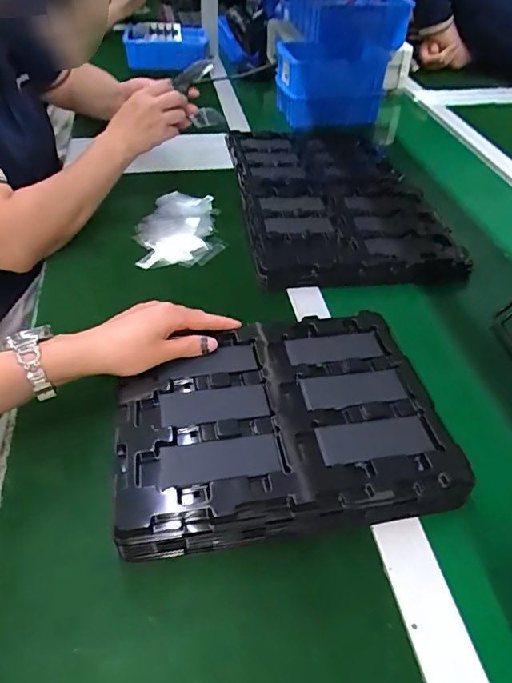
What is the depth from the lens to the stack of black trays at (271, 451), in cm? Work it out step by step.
Edge pixels: (113, 521), (470, 462)
True size across the line of sight ≈ 32.4 cm
Apparent size = √((470 − 113)² + (521 − 462)²) = 362 px
Focal length ≈ 500 px
Distance from the camera = focal length × true size ÷ apparent size = 500 × 32.4 ÷ 362 = 44.8 cm
